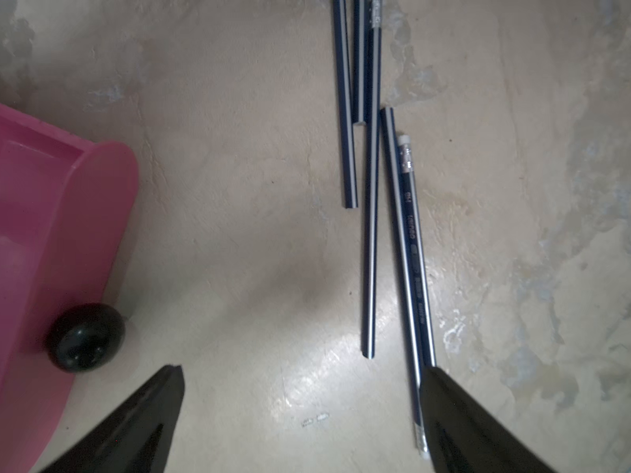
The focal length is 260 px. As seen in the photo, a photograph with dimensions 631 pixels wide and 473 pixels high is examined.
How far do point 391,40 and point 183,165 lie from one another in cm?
13.0

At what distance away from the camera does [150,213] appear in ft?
0.472

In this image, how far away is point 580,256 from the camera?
0.513 ft

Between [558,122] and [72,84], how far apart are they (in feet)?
0.877

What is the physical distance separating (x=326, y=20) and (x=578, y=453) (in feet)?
0.908

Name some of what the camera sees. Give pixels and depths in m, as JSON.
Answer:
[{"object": "tabletop", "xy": [224, 205], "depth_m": 0.145}, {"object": "pencils", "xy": [369, 245], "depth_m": 0.149}]

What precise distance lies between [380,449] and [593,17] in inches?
10.11

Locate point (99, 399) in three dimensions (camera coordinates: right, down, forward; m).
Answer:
(-0.125, 0.088, 0.151)

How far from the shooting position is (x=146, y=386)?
80 mm

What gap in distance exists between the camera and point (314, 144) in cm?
14.5

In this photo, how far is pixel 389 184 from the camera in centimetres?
14.9

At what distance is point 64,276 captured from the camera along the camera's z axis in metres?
0.120

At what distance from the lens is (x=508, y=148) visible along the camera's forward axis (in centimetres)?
15.0

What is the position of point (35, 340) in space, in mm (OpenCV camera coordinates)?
(-129, 45, 119)

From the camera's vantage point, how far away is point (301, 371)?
6.09 inches
